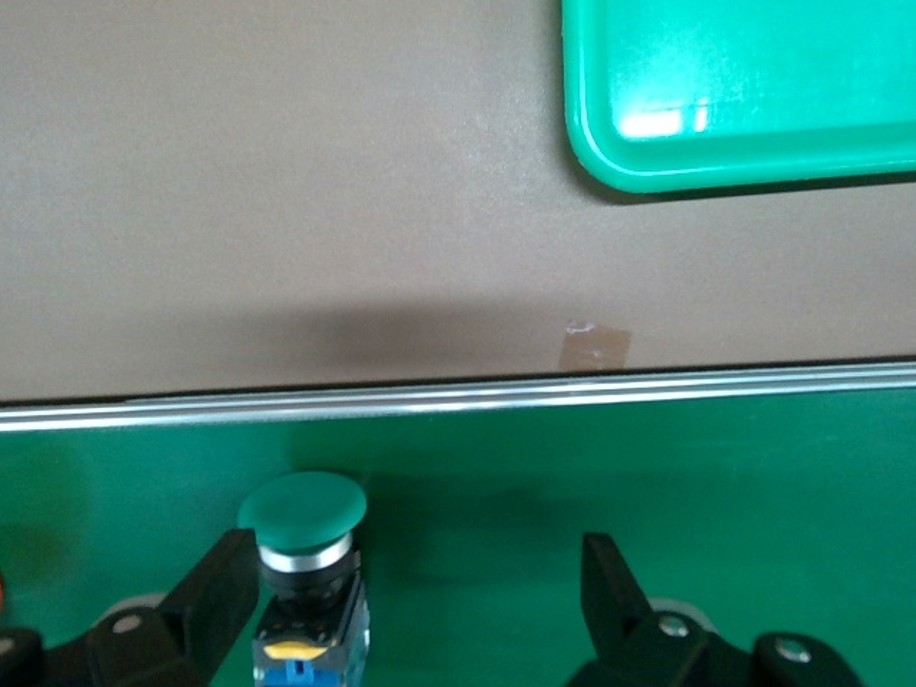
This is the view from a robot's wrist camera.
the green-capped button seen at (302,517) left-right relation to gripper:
left
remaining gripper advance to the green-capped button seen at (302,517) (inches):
0.7
